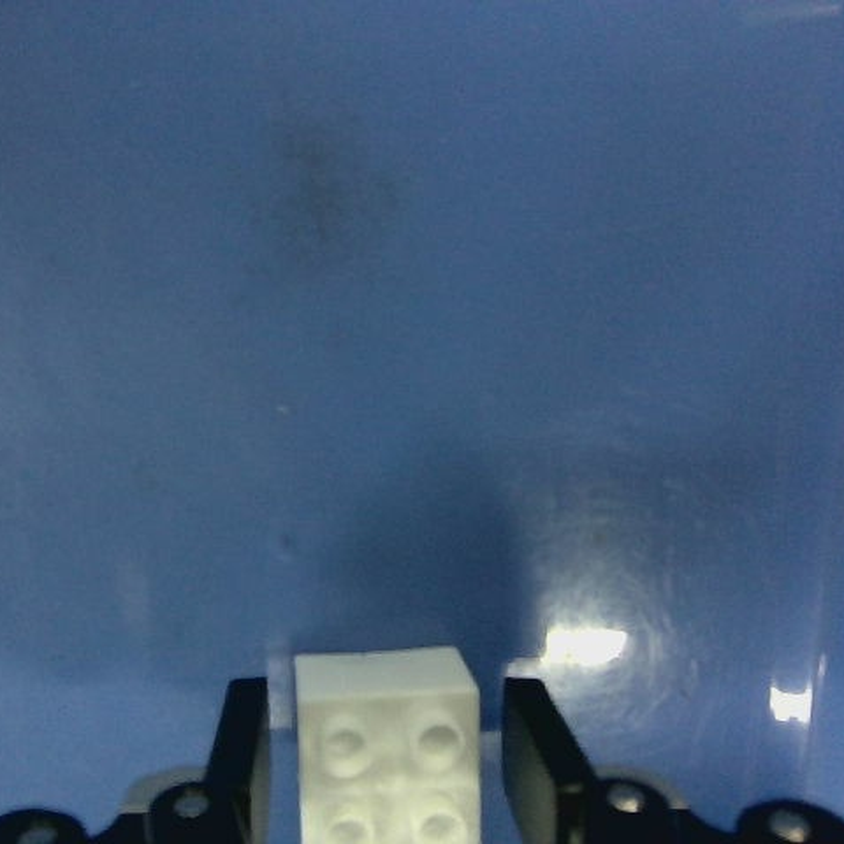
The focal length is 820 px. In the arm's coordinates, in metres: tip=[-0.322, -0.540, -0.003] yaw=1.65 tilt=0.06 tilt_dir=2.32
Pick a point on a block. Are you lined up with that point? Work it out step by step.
Block: at (385, 716)
Spot straight below the gripper: (393, 717)
Error right in the image ≈ -0.003 m
Error up in the image ≈ 0.005 m
Image right, in the arm's axes = (cos(yaw), sin(yaw)) = (cos(1.65), sin(1.65)) = (-0.079, 0.997)
Image up, in the arm's axes = (-sin(yaw), cos(yaw)) = (-0.997, -0.079)
Move = error right * image right + error up * image up = -0.003 * (-0.079, 0.997) + 0.005 * (-0.997, -0.079) = (-0.005, -0.003) m
Target = tip + move = (-0.322, -0.540) + (-0.005, -0.003) = (-0.327, -0.543) m
Length of the move = sqrt((-0.005)^2 + (-0.003)^2) = 0.006 m
Lined up (within 0.02 m)? 0.006 < 0.02, so yes
